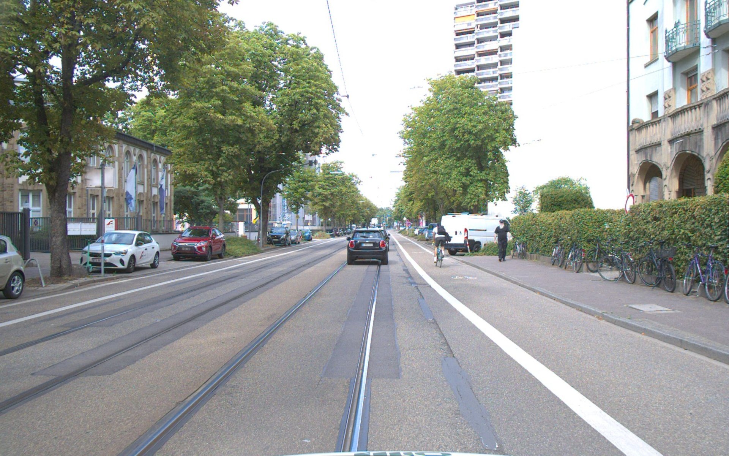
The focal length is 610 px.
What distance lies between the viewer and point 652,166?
25.6 metres

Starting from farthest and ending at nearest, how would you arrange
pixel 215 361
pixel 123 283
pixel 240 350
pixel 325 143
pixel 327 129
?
pixel 325 143
pixel 327 129
pixel 123 283
pixel 240 350
pixel 215 361

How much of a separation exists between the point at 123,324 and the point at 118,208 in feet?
125

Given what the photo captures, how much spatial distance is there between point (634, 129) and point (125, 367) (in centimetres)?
2378

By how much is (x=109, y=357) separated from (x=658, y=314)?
8443mm

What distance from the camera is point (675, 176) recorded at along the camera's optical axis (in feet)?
73.5

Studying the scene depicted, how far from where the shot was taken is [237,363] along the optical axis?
23.2 feet

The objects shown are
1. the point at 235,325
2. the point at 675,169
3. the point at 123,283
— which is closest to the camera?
the point at 235,325

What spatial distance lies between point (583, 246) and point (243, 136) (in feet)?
70.7

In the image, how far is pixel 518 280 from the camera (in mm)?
17507

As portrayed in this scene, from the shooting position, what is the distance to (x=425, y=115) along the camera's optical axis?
62610 mm

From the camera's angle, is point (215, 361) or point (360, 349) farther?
point (360, 349)

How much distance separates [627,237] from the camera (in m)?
16.3

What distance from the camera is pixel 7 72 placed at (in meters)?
17.5

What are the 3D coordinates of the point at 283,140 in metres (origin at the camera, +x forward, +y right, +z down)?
(43.27, -6.16, -5.61)

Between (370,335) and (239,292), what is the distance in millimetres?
6558

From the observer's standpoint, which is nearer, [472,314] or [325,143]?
[472,314]

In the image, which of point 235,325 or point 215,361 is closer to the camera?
point 215,361

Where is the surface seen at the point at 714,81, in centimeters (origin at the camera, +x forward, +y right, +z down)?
(2229, 1251, -495)

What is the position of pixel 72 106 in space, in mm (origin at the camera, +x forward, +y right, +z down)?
(17394, -8445, -3182)

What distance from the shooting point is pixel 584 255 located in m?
19.1

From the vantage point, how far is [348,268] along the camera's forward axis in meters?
23.4

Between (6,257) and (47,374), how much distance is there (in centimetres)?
875
